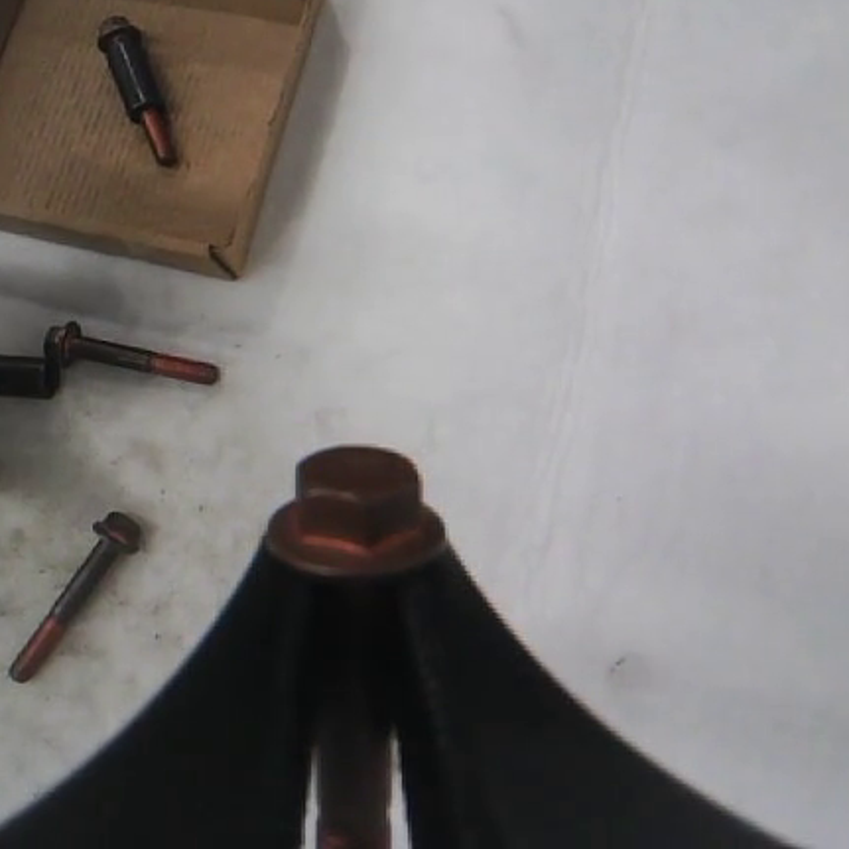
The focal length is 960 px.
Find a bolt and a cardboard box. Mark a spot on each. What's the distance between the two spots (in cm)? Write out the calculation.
Bolt: pixel (121, 534), depth ≈ 38.7 cm
Cardboard box: pixel (14, 95), depth ≈ 46.3 cm
Offset in the image plane ≈ 20.7 cm
Depth offset = 46.3 − 38.7 = 7.6 cm
Distance = √(offset in the image plane² + depth offset²) = √(20.7² + 7.6²) = 22.1 cm
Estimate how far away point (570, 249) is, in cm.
40.7
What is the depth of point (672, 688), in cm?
35.8
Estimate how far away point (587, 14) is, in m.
0.432
